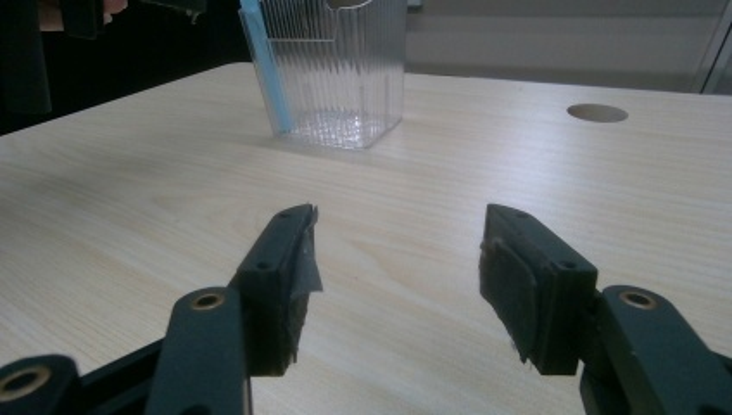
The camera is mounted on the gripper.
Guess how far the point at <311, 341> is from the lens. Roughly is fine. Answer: 159 millimeters
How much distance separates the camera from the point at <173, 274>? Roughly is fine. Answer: 200 millimeters
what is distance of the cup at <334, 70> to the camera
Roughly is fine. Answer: 269 millimeters
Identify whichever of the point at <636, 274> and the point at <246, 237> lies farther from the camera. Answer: The point at <246, 237>
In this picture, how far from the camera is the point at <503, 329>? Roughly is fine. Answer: 156 millimeters
